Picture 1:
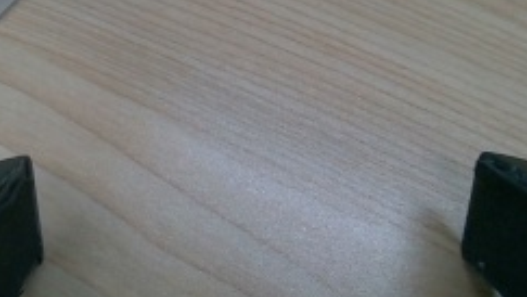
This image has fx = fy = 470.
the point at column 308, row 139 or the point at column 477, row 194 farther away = The point at column 308, row 139
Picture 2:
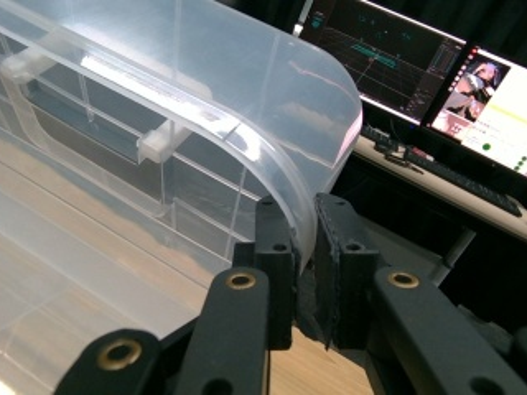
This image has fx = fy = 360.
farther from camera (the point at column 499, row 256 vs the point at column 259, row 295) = The point at column 499, row 256
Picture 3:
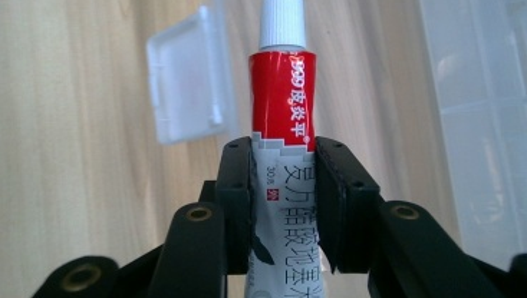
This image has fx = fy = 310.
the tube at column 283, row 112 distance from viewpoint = 9.4cm
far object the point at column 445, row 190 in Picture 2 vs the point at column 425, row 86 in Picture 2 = The point at column 425, row 86 in Picture 2
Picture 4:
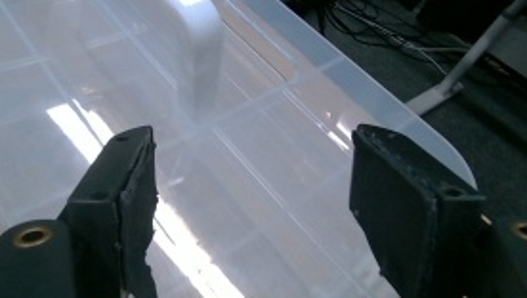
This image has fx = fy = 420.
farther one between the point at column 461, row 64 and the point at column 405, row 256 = The point at column 461, row 64
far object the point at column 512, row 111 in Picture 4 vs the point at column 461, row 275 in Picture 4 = The point at column 512, row 111 in Picture 4
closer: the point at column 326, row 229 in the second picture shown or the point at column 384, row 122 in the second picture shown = The point at column 326, row 229 in the second picture shown
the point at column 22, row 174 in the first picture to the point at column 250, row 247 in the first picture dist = 4.7cm
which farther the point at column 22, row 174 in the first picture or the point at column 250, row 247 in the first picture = The point at column 250, row 247 in the first picture
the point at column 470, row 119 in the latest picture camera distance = 167.5cm
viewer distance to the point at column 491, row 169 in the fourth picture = 153.3cm
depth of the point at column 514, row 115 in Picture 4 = 177.9cm
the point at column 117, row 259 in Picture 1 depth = 9.3cm
